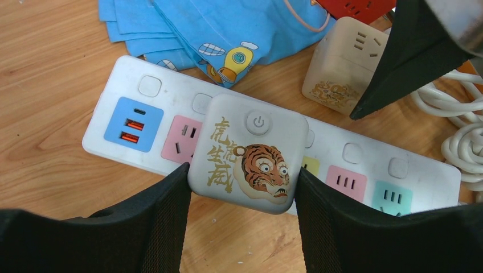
Please identify which of the plug @ column 347, row 53 and the white glossy cube adapter @ column 250, row 147 is nearest the camera.
=> the white glossy cube adapter
I need the width of the white glossy cube adapter @ column 250, row 147. Don't use digits.
=> two inches
